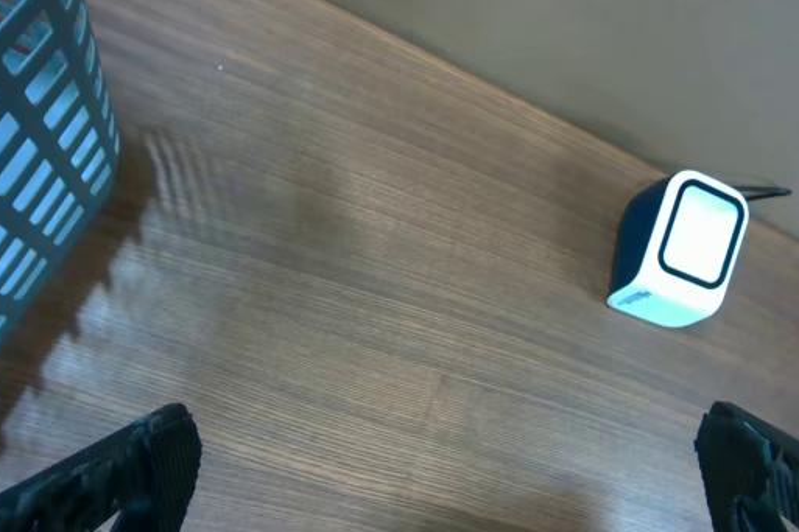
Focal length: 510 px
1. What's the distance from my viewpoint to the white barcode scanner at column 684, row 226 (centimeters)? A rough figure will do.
43 centimeters.
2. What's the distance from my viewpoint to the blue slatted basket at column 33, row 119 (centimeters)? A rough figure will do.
22 centimeters.
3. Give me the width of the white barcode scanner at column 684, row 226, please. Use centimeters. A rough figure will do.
10 centimeters.
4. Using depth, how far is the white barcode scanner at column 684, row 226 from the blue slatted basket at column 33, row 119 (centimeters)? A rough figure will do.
44 centimeters.
